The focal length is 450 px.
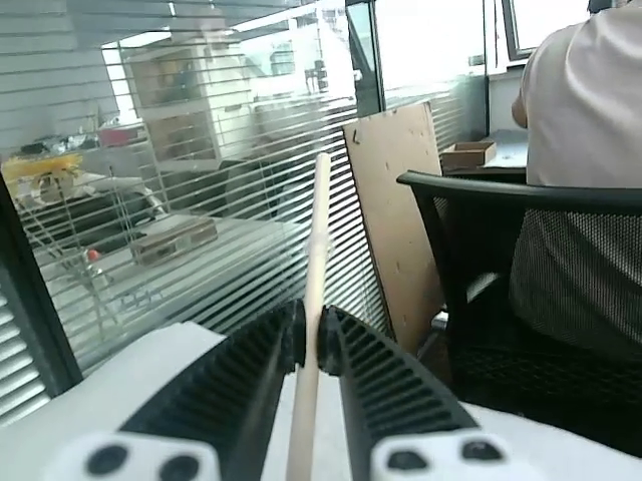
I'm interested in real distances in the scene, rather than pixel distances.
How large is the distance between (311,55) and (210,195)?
1.133ft

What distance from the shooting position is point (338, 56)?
3.015 feet

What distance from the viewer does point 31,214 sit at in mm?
542

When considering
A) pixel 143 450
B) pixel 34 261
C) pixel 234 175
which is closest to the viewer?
pixel 143 450

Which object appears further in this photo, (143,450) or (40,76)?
(40,76)

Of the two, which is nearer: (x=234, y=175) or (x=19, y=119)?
(x=19, y=119)

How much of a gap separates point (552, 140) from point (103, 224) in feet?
2.08

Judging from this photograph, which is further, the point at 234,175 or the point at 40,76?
the point at 234,175

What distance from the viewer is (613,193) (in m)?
0.50

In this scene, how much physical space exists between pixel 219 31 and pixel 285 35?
0.14 meters

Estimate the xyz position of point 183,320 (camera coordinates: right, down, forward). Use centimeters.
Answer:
(-20.8, 13.5, 71.6)

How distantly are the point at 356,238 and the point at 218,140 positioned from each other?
0.39m

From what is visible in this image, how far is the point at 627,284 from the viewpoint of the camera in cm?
59.0

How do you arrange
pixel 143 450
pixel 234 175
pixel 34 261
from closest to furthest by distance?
pixel 143 450, pixel 34 261, pixel 234 175

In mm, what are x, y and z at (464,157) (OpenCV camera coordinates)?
(396, -202, 1210)

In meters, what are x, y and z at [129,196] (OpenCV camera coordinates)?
(-0.258, -0.052, 0.635)

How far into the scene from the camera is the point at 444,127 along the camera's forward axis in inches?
49.94

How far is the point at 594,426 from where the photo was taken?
640mm

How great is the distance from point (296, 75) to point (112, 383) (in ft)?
1.95

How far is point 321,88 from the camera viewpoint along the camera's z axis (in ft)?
2.95

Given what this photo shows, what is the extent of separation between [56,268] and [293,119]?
476 mm

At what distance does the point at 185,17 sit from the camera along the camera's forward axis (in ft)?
2.17

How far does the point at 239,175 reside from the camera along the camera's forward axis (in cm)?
77.4
